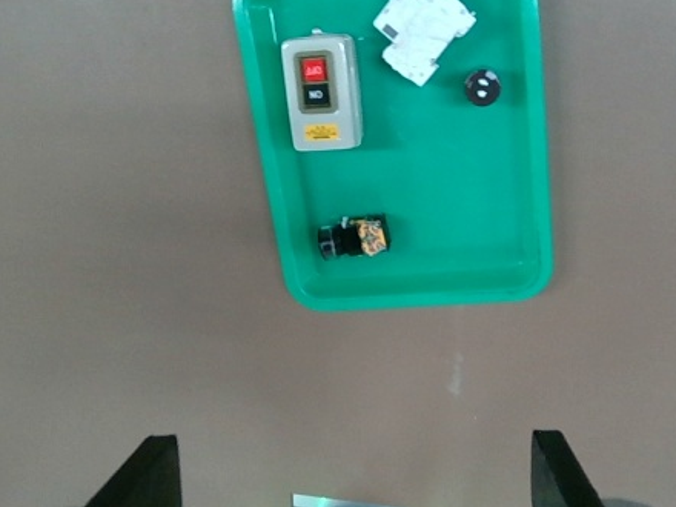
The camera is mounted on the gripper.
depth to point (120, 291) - 69.9 centimetres
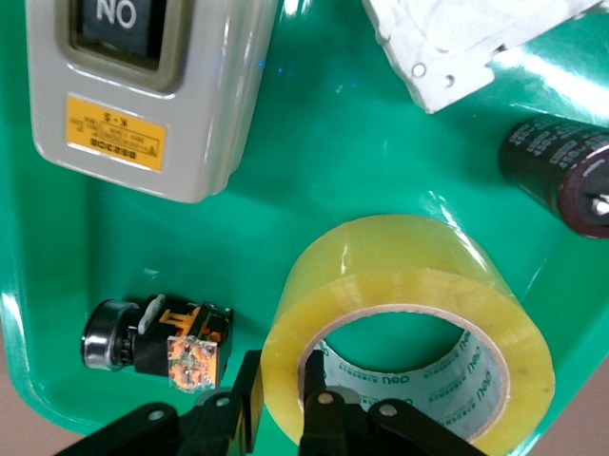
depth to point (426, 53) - 10.6 centimetres
